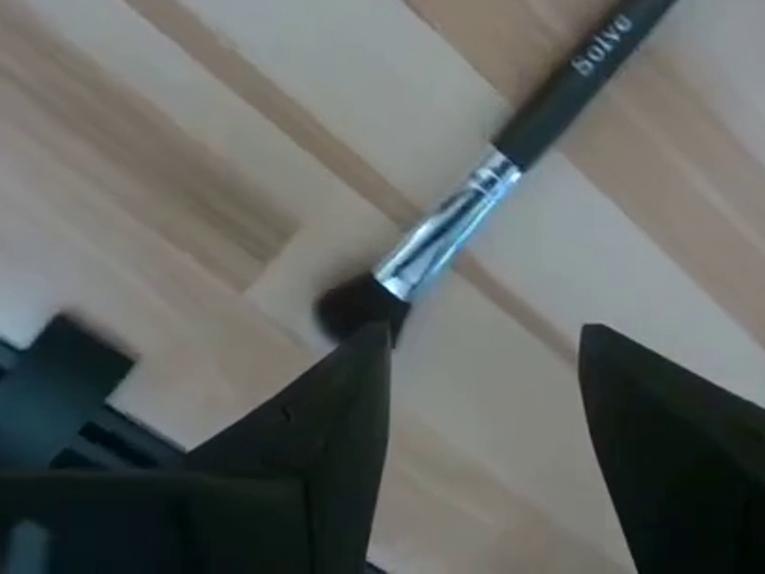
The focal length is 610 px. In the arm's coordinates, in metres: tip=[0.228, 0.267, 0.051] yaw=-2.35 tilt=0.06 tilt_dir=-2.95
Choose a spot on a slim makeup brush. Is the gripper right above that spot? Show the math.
Slim makeup brush: at (374, 299)
Spot straight below the gripper: (458, 231)
Error right in the image ~ -0.023 m
Error up in the image ~ -0.021 m
Image right, in the arm's axes = (cos(yaw), sin(yaw)) = (cos(-2.35), sin(-2.35)) = (-0.703, -0.711)
Image up, in the arm's axes = (-sin(yaw), cos(yaw)) = (0.711, -0.703)
Move = error right * image right + error up * image up = -0.023 * (-0.703, -0.711) + (-0.021) * (0.711, -0.703) = (0.001, 0.031) m
Goal = tip + move = (0.228, 0.267) + (0.001, 0.031) = (0.229, 0.298) m
Distance to move = sqrt(0.001**2 + 0.031**2) = 0.031 m
Lined up (within 0.02 m)? 0.031 >= 0.02, so no
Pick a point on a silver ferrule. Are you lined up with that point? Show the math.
Silver ferrule: at (415, 263)
Spot straight below the gripper: (458, 231)
Error right in the image ~ -0.011 m
Error up in the image ~ -0.010 m
Image right, in the arm's axes = (cos(yaw), sin(yaw)) = (cos(-2.35), sin(-2.35)) = (-0.703, -0.711)
Image up, in the arm's axes = (-sin(yaw), cos(yaw)) = (0.711, -0.703)
Move = error right * image right + error up * image up = -0.011 * (-0.703, -0.711) + (-0.010) * (0.711, -0.703) = (0.001, 0.015) m
Goal = tip + move = (0.228, 0.267) + (0.001, 0.015) = (0.229, 0.282) m
Distance to move = sqrt(0.001**2 + 0.015**2) = 0.015 m
Lined up (within 0.02 m)? 0.015 < 0.02, so yes
